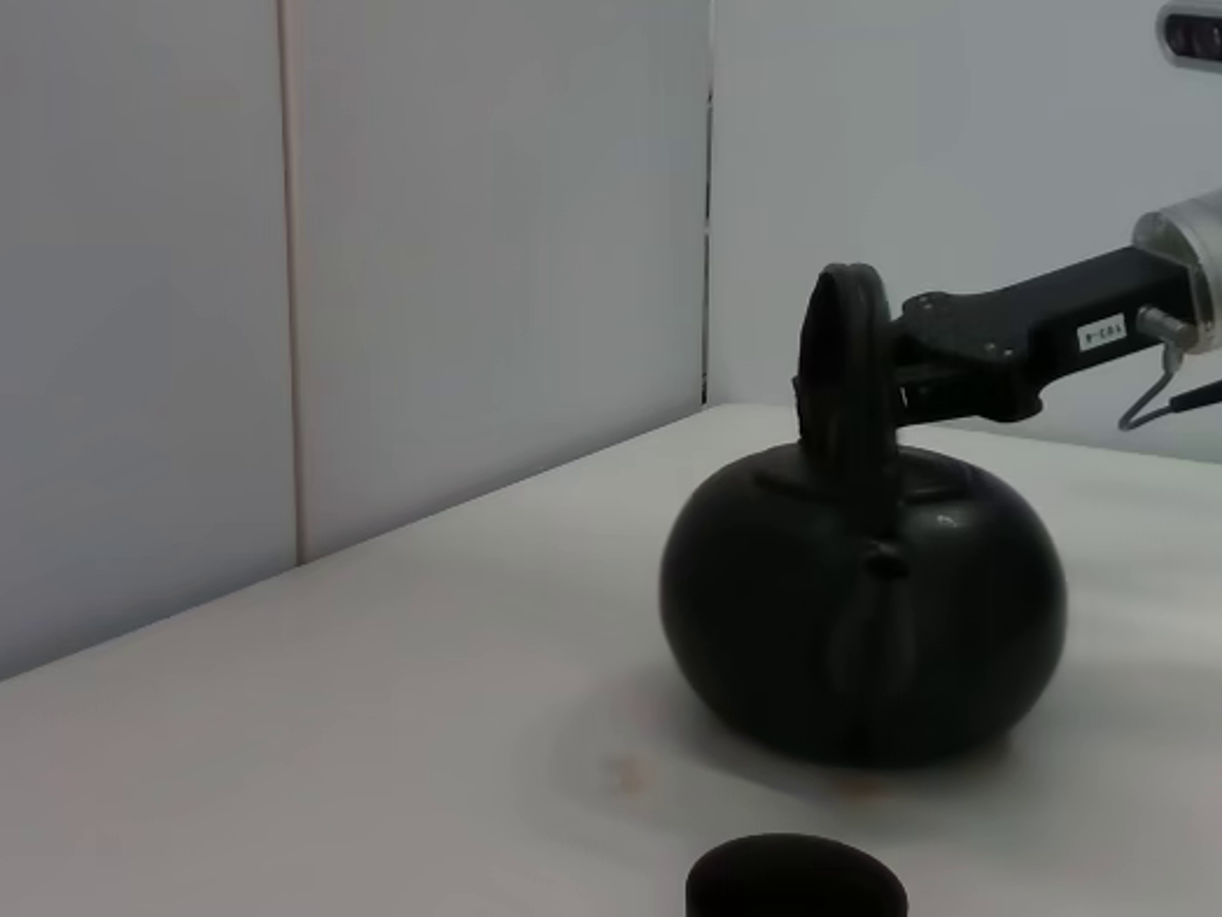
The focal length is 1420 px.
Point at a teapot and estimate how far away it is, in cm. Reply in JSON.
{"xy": [864, 589], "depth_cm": 41.2}
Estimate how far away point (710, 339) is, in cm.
97.4
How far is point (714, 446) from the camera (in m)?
0.862
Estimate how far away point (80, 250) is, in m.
0.530
